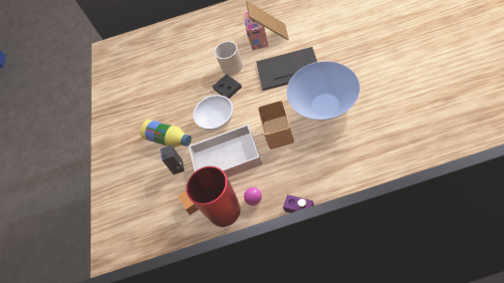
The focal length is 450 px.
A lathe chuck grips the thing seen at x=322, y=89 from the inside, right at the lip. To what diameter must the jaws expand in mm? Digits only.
183
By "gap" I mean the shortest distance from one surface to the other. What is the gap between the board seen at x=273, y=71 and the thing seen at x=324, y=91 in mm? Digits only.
42
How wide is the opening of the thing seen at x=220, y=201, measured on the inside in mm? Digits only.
84
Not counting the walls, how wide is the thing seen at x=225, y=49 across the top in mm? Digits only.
62
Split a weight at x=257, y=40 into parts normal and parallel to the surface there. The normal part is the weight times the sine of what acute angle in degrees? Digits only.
0
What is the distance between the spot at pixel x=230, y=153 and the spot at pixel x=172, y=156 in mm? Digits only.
147
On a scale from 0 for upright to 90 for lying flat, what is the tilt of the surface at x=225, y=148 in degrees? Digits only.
89
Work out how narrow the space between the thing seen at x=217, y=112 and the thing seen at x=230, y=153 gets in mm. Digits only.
25
